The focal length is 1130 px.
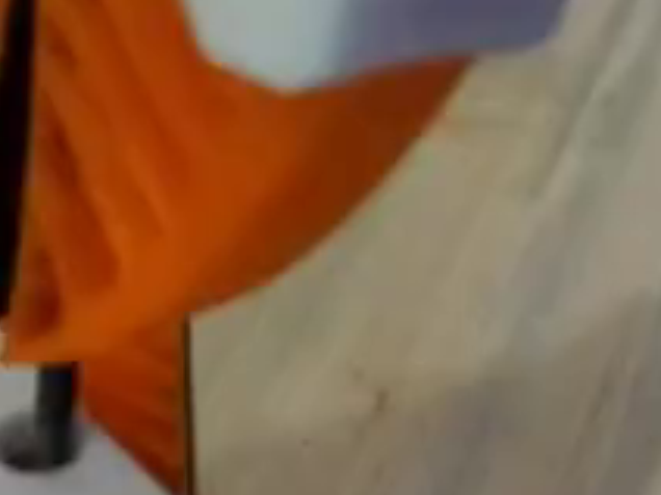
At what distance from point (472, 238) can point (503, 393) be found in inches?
3.17

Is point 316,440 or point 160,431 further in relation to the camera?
point 316,440

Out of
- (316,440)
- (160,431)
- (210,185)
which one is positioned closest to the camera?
(210,185)

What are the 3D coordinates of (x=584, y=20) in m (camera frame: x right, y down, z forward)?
(0.131, -0.119, 0.604)

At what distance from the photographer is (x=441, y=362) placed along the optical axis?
1.321 ft

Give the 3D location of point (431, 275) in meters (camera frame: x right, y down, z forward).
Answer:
(0.037, 0.010, 0.438)

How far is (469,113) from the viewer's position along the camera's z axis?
526 mm

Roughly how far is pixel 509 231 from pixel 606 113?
0.108 m

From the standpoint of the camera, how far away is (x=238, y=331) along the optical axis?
1.322 feet

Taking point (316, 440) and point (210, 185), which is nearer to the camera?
point (210, 185)

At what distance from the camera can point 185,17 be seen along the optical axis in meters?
0.108

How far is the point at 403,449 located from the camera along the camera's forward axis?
0.372m

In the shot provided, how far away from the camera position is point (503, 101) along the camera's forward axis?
1.757ft

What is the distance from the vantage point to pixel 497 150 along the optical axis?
19.84 inches

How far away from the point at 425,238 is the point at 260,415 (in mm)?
114

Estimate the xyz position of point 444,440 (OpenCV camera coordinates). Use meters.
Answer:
(0.035, 0.061, 0.377)

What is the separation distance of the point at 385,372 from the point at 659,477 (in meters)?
0.090

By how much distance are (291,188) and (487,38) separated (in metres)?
0.023

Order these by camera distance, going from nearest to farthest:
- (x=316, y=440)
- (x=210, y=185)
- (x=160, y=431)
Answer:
(x=210, y=185)
(x=160, y=431)
(x=316, y=440)

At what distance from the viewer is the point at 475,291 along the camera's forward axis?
433mm

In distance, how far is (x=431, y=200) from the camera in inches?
18.56

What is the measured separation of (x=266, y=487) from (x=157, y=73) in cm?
25.8
